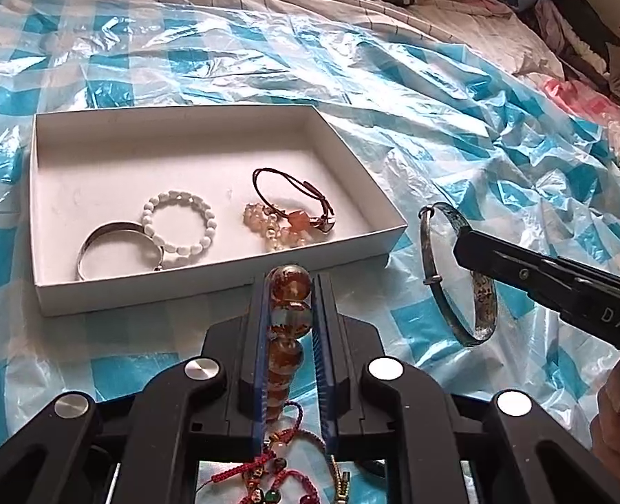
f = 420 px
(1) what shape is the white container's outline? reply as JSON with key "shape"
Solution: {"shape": "rectangle"}
(2) closer to camera: the point at (592, 129) or the shallow white box at (212, 206)?
Solution: shallow white box at (212, 206)
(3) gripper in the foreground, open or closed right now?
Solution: It's closed around some brownish beads.
(4) Okay, the point at (19, 410) versus the point at (443, 54): which one's closer to the camera?
Solution: point at (19, 410)
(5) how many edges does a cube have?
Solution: 12 edges
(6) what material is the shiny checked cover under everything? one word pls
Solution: Plastic
(7) Using depth, how far is the point at (592, 129) from the shallow white box at (212, 206)? Report lengths in cm. Just the number.
Solution: 74.3
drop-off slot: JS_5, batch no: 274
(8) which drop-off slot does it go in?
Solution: It goes in slot JS_5.
(9) Where along the depth axis is the point at (302, 14), counting from the camera? Report lengths in cm. Just the number.
Solution: 71.9
